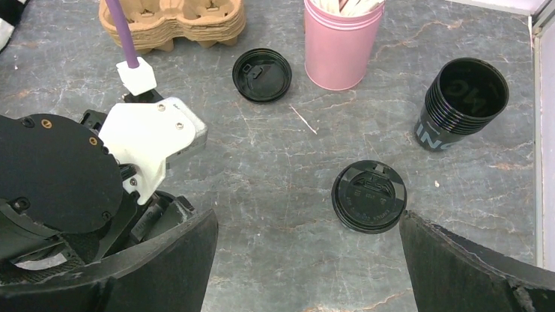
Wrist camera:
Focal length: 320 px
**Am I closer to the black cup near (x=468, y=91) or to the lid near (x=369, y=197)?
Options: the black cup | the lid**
the lid

